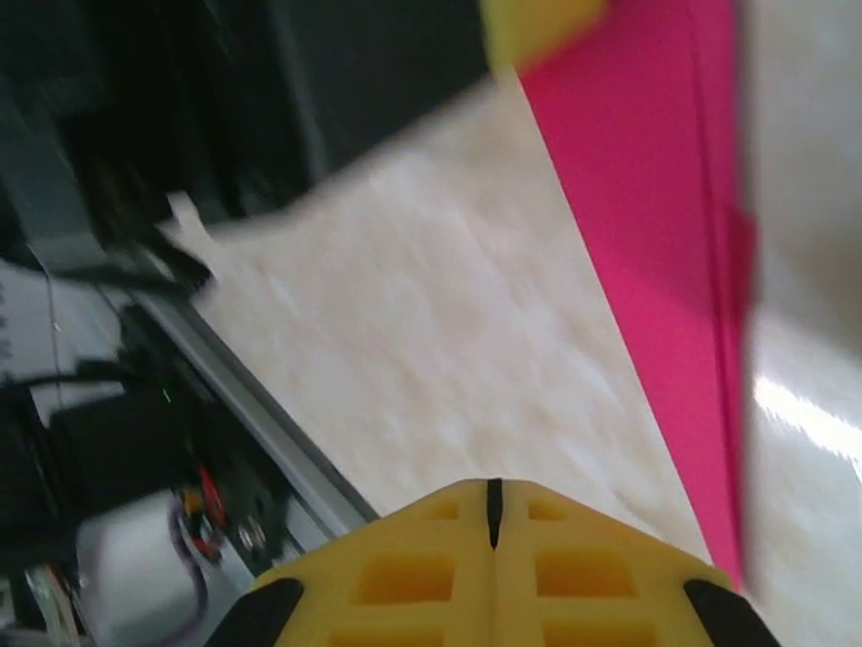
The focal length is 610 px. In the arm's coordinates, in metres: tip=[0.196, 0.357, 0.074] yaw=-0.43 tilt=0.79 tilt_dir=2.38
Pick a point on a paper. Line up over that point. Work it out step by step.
Paper: at (670, 216)
Where the gripper would land: (689, 391)
Offset right in the image ≈ -0.008 m
Offset up in the image ≈ 0.039 m
Image right, in the arm's axes = (cos(yaw), sin(yaw)) = (cos(-0.43), sin(-0.43)) = (0.909, -0.417)
Image up, in the arm's axes = (-sin(yaw), cos(yaw)) = (0.417, 0.909)
Move = offset right · image right + offset up · image up = -0.008 · (0.909, -0.417) + 0.039 · (0.417, 0.909) = (0.009, 0.039) m
New position = tip + move = (0.196, 0.357) + (0.009, 0.039) = (0.205, 0.396) m
Length of the move = √(0.009² + 0.039²) = 0.040 m
Lined up before moving (within 0.02 m)? 0.040 ≥ 0.02, so no
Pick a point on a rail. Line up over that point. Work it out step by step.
Rail: at (233, 385)
Where the gripper would land: (689, 391)
Offset right in the image ≈ -0.247 m
Offset up in the image ≈ -0.067 m
Image right, in the arm's axes = (cos(yaw), sin(yaw)) = (cos(-0.43), sin(-0.43)) = (0.909, -0.417)
Image up, in the arm's axes = (-sin(yaw), cos(yaw)) = (0.417, 0.909)
Move = offset right · image right + offset up · image up = -0.247 · (0.909, -0.417) + (-0.067) · (0.417, 0.909) = (-0.252, 0.042) m
New position = tip + move = (0.196, 0.357) + (-0.252, 0.042) = (-0.056, 0.399) m
Length of the move = √((-0.252)² + 0.042²) = 0.255 m
Lined up before moving (within 0.02 m)? 0.255 ≥ 0.02, so no
